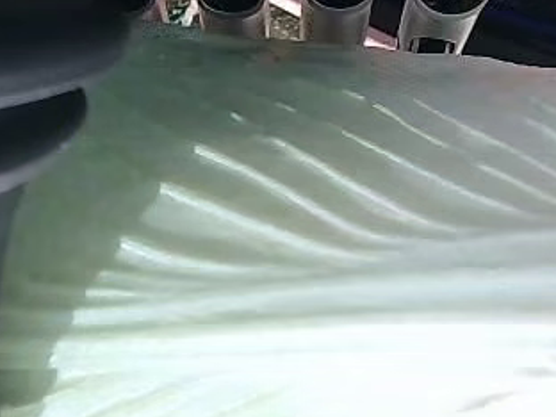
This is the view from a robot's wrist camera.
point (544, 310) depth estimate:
9.6 centimeters.
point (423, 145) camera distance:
10.0 centimeters.
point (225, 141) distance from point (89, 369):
4.3 centimeters.
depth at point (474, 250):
9.5 centimeters.
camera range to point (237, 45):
10.7 centimeters.
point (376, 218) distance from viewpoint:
9.2 centimeters.
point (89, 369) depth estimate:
9.0 centimeters.
